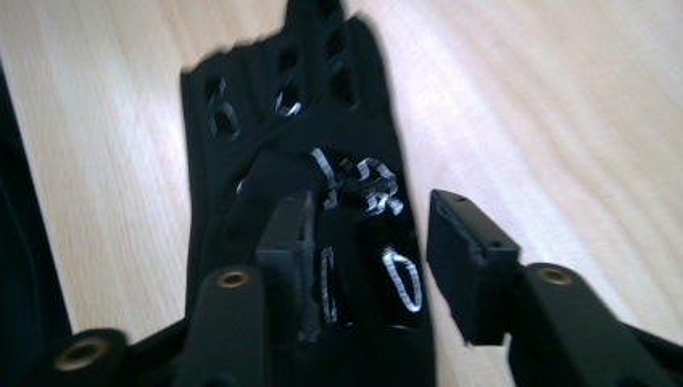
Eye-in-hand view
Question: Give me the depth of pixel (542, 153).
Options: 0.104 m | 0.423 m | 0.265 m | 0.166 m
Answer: 0.166 m

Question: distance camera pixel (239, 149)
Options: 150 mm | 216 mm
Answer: 150 mm

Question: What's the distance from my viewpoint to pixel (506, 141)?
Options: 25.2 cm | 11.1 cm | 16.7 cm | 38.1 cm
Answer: 16.7 cm

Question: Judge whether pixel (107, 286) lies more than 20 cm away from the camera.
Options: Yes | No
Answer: No

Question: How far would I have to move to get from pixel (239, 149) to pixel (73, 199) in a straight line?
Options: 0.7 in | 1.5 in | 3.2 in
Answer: 3.2 in

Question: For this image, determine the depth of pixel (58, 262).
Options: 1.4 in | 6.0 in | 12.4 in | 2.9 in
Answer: 6.0 in

